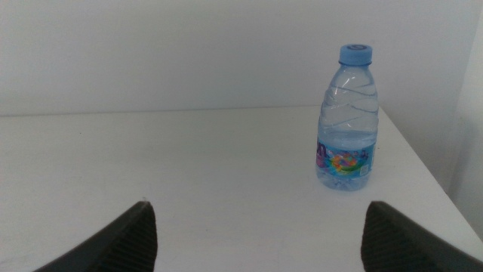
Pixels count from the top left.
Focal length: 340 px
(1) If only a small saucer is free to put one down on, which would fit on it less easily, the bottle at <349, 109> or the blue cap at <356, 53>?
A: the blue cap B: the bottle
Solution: B: the bottle
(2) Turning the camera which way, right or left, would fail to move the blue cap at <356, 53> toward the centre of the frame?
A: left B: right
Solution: A: left
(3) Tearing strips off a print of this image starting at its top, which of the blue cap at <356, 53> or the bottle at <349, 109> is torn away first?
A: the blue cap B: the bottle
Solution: A: the blue cap
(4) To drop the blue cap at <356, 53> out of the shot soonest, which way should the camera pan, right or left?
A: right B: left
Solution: B: left
